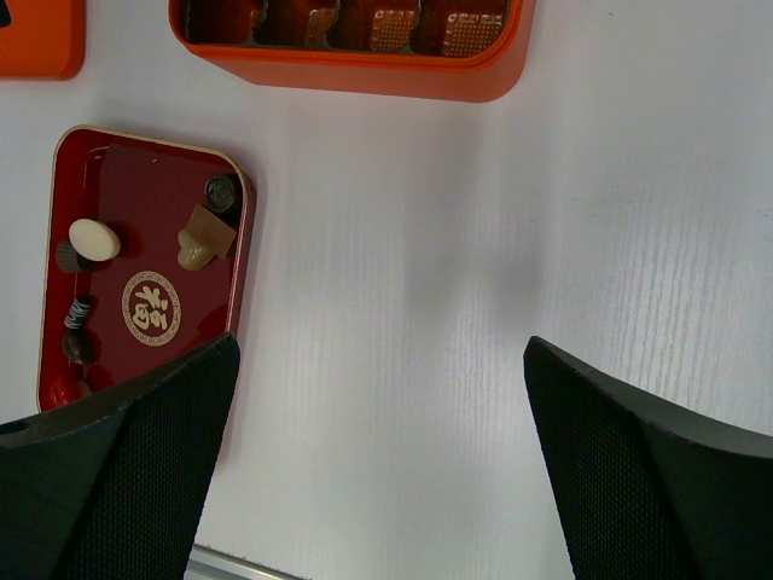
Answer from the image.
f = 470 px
Must the jaws be moved left so they line up with the orange lid? Return a boolean.
Answer:
true
Determine whether the dark red tray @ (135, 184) is within 60 cm of the end-effector fingertips. Return a boolean.
Answer:
true
Teleop check — nudging the hand 52 cm forward, would it still be short of the orange lid? Return a boolean.
Answer:
false
